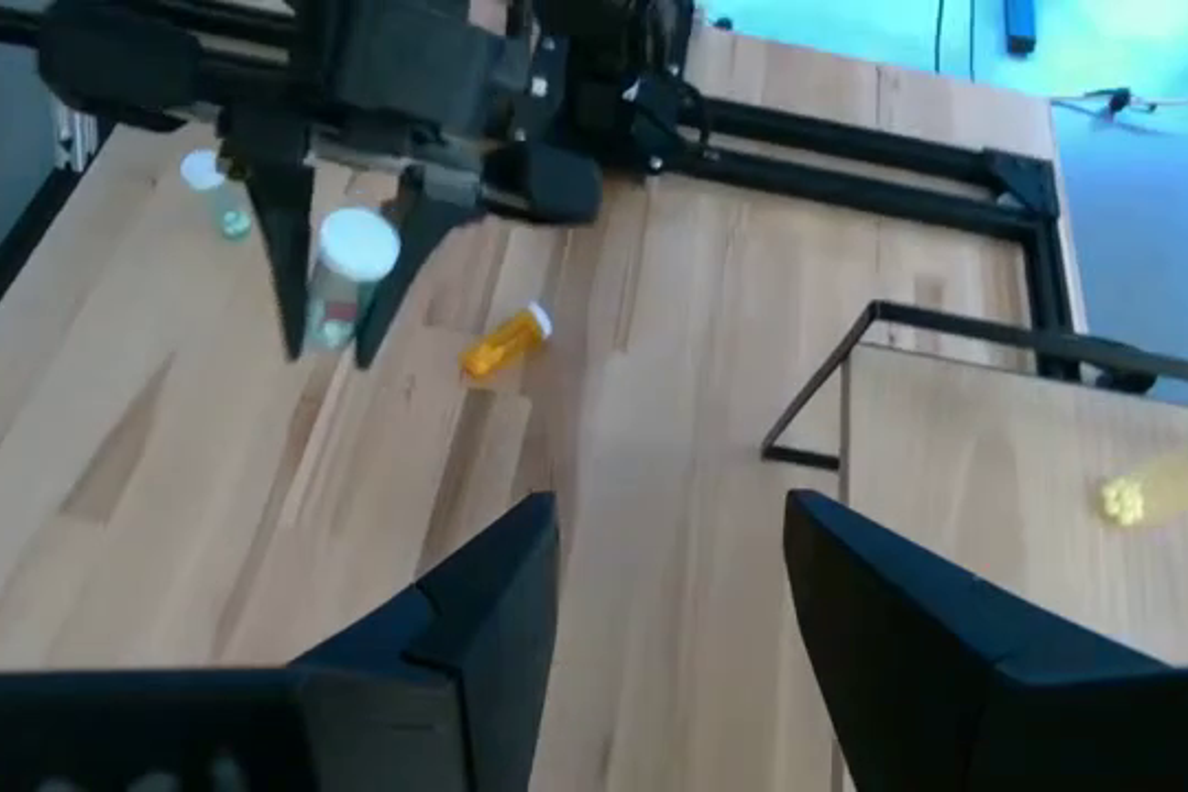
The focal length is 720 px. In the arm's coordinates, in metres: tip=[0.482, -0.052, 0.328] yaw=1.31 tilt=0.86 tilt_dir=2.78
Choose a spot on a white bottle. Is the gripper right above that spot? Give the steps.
White bottle: pixel (361, 245)
Spot straight below the gripper: (571, 712)
Error right in the image ≈ -0.087 m
Error up in the image ≈ 0.124 m
Image right, in the arm's axes = (cos(yaw), sin(yaw)) = (cos(1.31), sin(1.31)) = (0.258, 0.966)
Image up, in the arm's axes = (-sin(yaw), cos(yaw)) = (-0.966, 0.258)
Move = error right × image right + error up × image up = -0.087 × (0.258, 0.966) + 0.124 × (-0.966, 0.258) = (-0.142, -0.052) m
Target = tip + move = (0.482, -0.052) + (-0.142, -0.052) = (0.340, -0.104) m
Length of the move = √((-0.142)² + (-0.052)²) = 0.151 m
Lined up (within 0.02 m)? 0.151 ≥ 0.02, so no
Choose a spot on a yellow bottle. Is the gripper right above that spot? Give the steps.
Yellow bottle: pixel (526, 328)
Spot straight below the gripper: (571, 712)
Error right in the image ≈ -0.038 m
Error up in the image ≈ 0.232 m
Image right, in the arm's axes = (cos(yaw), sin(yaw)) = (cos(1.31), sin(1.31)) = (0.258, 0.966)
Image up, in the arm's axes = (-sin(yaw), cos(yaw)) = (-0.966, 0.258)
Move = error right × image right + error up × image up = -0.038 × (0.258, 0.966) + 0.232 × (-0.966, 0.258) = (-0.234, 0.023) m
Target = tip + move = (0.482, -0.052) + (-0.234, 0.023) = (0.248, -0.029) m
Length of the move = √((-0.234)² + 0.023²) = 0.235 m
Lined up (within 0.02 m)? 0.235 ≥ 0.02, so no
